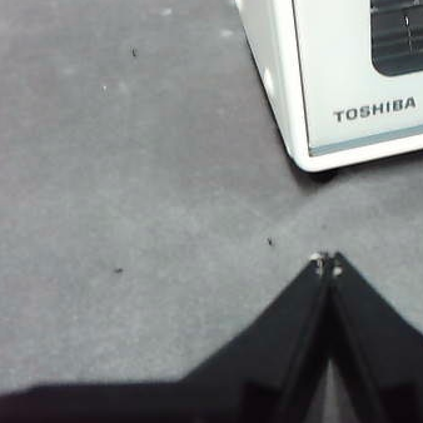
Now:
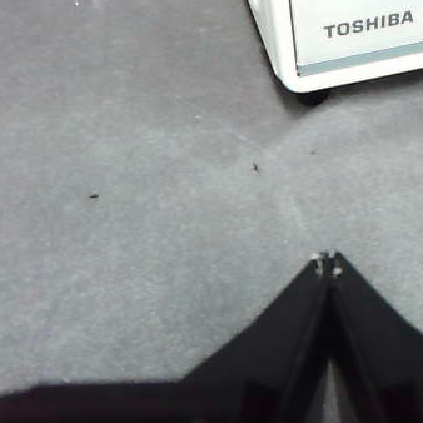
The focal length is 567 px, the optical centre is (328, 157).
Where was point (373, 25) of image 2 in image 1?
[379, 110]
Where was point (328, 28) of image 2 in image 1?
[338, 113]
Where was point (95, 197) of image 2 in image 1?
[120, 271]
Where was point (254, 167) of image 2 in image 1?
[269, 241]
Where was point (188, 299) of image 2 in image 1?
hidden
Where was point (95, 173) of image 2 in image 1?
[120, 248]
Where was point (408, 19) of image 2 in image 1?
[411, 104]
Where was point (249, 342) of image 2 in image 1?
on the gripper
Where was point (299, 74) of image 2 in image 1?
[311, 154]
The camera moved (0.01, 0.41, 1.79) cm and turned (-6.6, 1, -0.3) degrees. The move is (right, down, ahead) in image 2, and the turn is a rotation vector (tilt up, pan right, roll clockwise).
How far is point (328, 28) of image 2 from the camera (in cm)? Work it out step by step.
Same point in image 1: (338, 113)
Lens distortion: small
Corrected for the turn = (338, 113) rotated by (6.6, -1, 0.3) degrees = (329, 46)
Shift in y = 46 − 28 = 18 px
Pixels from centre = 46 − 157 = -111 px
Depth = (focal length × move down − pixels from centre × move ahead) / shift = (567 × 0.41 − (-111) × 1.79) / 18 = (232.47 − (-198.69)) / 18 = 431.16 / 18 = 24.0 cm
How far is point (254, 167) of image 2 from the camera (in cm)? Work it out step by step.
Same point in image 1: (269, 241)
Lens distortion: small
Corrected for the turn = (269, 241) rotated by (6.6, -1, 0.3) degrees = (259, 175)
Shift in y = 175 − 167 = 8 px, too small to triangulate
Estimated depth ≈ 26.0 cm
